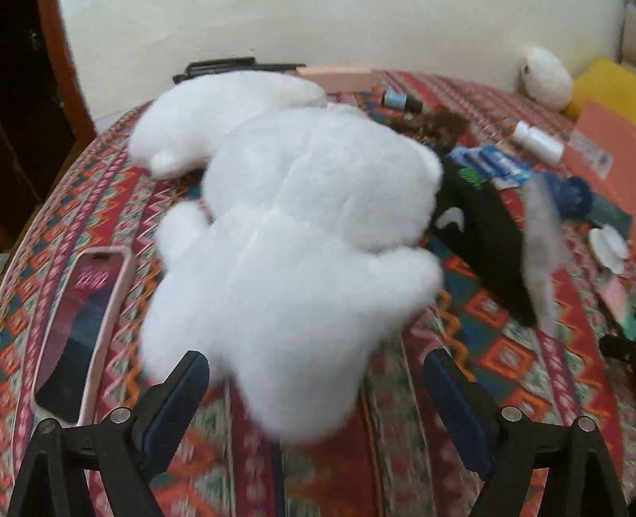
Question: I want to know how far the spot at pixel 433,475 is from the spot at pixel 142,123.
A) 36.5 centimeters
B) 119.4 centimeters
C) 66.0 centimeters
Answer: A)

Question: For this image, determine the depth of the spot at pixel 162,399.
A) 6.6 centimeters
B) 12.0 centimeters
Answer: A)

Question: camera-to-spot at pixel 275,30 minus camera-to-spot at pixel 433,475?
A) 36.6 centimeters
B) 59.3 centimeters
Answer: A)

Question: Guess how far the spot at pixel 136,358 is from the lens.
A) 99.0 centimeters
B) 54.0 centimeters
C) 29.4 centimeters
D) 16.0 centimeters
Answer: D)

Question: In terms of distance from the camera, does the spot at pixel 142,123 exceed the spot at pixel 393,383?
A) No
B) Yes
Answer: B)

